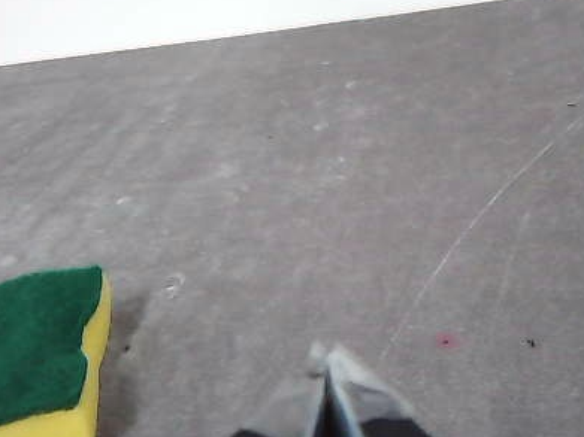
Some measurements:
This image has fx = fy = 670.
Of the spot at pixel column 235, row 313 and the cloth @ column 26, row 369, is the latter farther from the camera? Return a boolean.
false

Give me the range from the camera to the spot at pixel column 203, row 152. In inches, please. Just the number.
21

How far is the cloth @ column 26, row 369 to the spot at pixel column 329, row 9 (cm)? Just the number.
58

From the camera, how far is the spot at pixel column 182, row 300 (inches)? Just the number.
15

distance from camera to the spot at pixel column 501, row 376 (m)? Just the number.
0.28

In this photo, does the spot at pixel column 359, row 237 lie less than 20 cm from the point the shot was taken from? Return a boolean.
false

